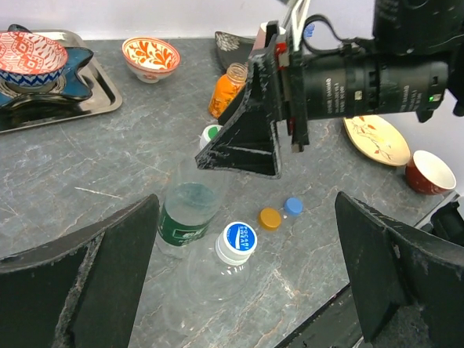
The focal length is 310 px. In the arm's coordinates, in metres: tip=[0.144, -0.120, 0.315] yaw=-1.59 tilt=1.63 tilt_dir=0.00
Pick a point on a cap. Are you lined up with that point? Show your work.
Cap: pixel (236, 242)
Going straight down, the gripper lands at: (159, 345)
Gap right in the picture ≈ 0.026 m
Gap up in the picture ≈ 0.033 m
Picture right, in the arm's axes = (cos(yaw), sin(yaw)) = (cos(-1.59), sin(-1.59)) = (-0.019, -1.000)
Picture up, in the arm's axes = (-sin(yaw), cos(yaw)) = (1.000, -0.019)
Move = gap right × picture right + gap up × picture up = 0.026 × (-0.019, -1.000) + 0.033 × (1.000, -0.019) = (0.033, -0.027) m
New position = tip + move = (0.144, -0.120) + (0.033, -0.027) = (0.177, -0.147) m
Length of the move = √(0.033² + (-0.027)²) = 0.043 m
Lined up (within 0.02 m)? 0.043 ≥ 0.02, so no
